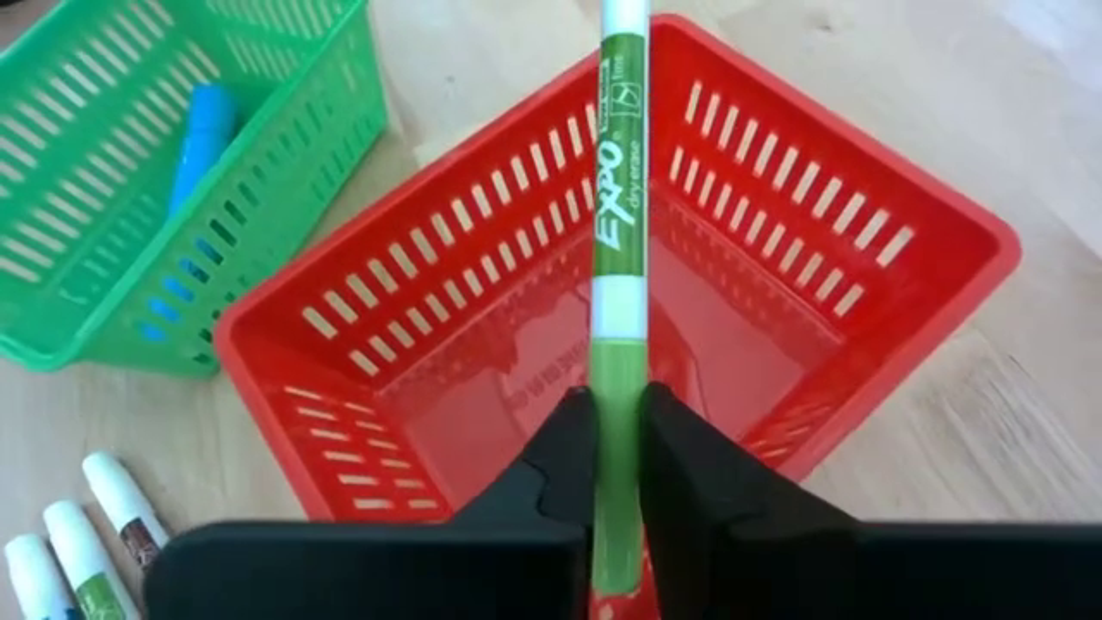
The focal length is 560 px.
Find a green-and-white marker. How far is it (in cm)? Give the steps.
Pixel: (615, 205)
Edges: (591, 297), (646, 298)
Apparent span = √((646 - 591)² + (298 - 297)²) = 55 px
Actual span ≈ 1.0 cm
Distance from the camera = focal length × actual span / apparent span = 560 × 1.0 / 55 = 10.2 cm
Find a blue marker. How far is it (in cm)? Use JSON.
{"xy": [197, 140], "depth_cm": 22.3}
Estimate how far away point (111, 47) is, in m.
0.207
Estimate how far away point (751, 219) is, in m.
0.178
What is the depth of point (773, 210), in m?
0.169
